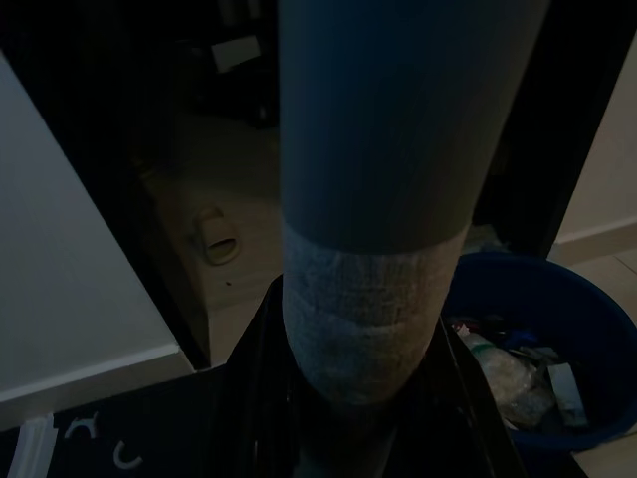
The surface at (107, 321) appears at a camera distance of 68 centimeters.
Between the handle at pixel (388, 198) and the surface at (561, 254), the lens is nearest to the handle at pixel (388, 198).
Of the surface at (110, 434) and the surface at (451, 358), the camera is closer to the surface at (451, 358).
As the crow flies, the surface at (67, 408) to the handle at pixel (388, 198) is 96 centimeters.
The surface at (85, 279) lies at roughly 60 centimeters from the camera.
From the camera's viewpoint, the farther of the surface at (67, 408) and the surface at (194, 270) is the surface at (194, 270).
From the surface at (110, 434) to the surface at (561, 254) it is 97 centimeters.
